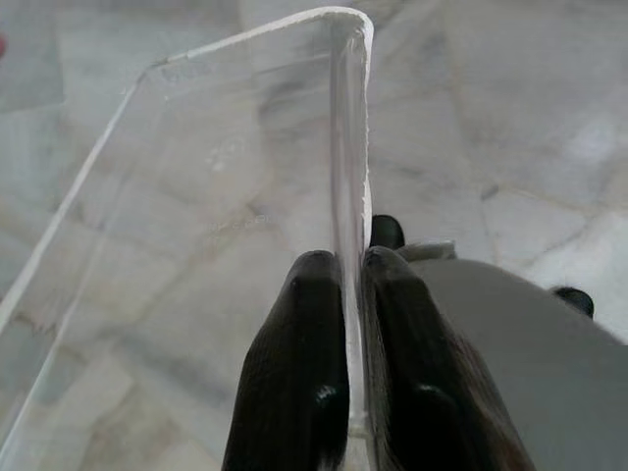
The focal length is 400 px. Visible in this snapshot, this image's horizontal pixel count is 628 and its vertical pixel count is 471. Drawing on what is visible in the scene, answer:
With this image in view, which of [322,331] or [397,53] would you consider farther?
[397,53]

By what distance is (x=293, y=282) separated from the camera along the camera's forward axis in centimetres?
7.7

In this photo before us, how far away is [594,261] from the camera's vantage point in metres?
0.598

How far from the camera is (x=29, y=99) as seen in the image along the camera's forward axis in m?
0.851

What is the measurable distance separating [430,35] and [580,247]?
41.3 centimetres

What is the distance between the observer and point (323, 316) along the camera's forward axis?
0.066 m

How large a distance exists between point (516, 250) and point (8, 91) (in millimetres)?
1061

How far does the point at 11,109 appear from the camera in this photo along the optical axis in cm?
85.3

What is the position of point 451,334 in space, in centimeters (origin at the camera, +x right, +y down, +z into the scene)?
(2.3, 1.7, 6.8)

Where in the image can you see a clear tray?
[197, 197]

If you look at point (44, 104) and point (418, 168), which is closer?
point (418, 168)

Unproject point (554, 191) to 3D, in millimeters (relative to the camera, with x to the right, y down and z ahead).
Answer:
(366, -66, 608)

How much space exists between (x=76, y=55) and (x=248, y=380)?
1.029 metres

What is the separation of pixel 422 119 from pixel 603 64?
28.7 centimetres

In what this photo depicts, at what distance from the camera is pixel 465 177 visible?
2.057ft

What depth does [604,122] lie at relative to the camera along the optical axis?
607 millimetres

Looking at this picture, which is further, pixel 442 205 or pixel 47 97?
pixel 47 97

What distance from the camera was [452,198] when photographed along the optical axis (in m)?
0.629
